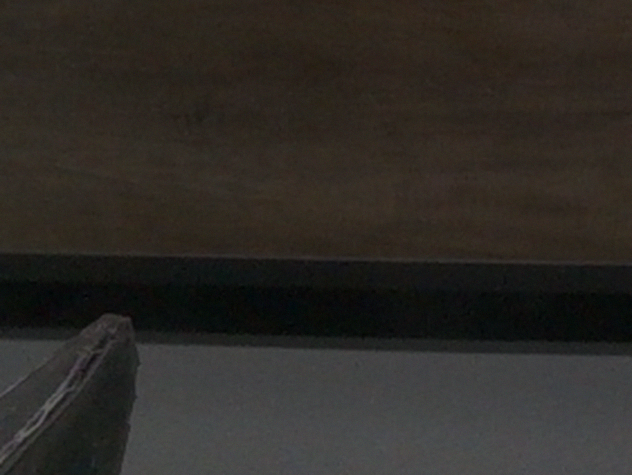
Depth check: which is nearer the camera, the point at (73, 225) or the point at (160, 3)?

point at (160, 3)

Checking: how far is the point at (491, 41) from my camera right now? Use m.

0.615

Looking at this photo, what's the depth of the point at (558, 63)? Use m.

0.616

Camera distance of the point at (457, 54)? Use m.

0.625

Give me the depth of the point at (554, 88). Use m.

0.630

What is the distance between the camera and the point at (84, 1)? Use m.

0.646

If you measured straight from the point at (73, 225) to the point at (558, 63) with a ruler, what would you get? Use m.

0.420

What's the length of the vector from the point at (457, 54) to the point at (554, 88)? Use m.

0.075

